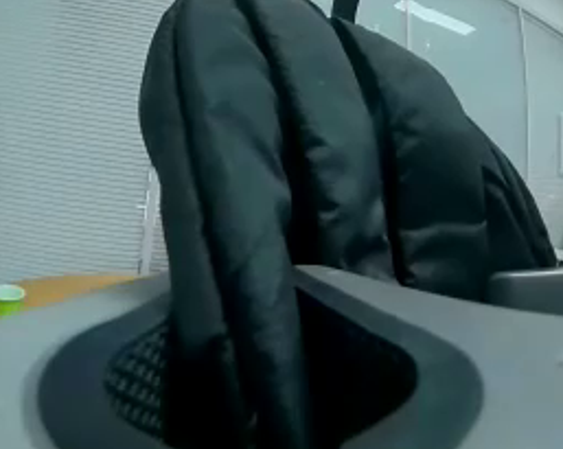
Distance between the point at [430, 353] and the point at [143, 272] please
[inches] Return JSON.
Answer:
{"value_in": 48.4}
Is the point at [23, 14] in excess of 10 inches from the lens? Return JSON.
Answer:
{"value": true}
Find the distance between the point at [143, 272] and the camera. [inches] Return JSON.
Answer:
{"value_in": 46.3}
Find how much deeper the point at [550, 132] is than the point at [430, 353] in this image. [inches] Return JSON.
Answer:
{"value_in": 74.6}
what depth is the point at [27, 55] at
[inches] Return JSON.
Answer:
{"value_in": 33.4}
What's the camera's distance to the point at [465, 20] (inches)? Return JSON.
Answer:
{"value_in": 60.1}
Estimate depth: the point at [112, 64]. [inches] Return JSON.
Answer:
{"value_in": 38.2}
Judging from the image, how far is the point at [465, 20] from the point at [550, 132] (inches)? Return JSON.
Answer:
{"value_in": 42.8}
